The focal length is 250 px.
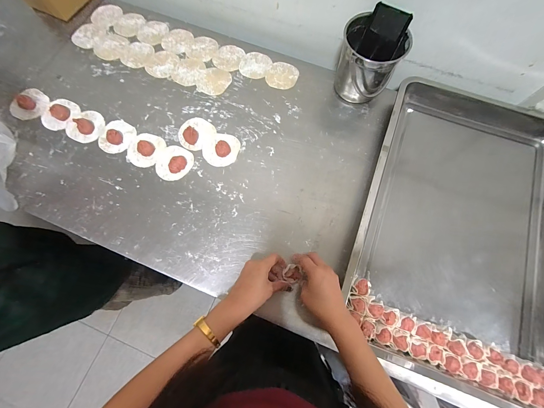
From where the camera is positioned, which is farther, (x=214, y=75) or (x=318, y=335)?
(x=214, y=75)

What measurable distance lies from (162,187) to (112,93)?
0.29m

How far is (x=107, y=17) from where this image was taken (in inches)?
26.10

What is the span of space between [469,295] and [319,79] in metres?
0.58

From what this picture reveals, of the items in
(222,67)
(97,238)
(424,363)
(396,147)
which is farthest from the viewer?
(222,67)

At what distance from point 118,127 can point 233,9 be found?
407mm

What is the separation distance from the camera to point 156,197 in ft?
1.75

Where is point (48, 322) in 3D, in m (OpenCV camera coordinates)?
(-0.506, 0.267, 0.559)

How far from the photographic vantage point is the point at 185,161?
54.6 cm

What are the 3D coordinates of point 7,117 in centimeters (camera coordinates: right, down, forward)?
(-63.0, -20.7, 58.9)

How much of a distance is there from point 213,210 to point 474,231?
553 mm

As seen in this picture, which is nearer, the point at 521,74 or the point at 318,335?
the point at 318,335

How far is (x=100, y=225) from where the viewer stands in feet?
1.68

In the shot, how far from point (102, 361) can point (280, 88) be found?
1.41 m

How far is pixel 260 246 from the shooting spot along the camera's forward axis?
19.82 inches

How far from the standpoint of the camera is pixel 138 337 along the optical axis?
1.18m

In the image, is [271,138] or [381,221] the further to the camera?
[271,138]

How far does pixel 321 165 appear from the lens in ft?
1.82

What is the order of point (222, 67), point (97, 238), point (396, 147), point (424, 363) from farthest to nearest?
point (222, 67) > point (396, 147) > point (97, 238) > point (424, 363)

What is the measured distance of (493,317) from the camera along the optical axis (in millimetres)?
469

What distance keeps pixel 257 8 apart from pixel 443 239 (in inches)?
26.76

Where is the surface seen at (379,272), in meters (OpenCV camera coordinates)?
(0.213, 0.135, 0.491)

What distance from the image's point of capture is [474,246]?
1.686 ft
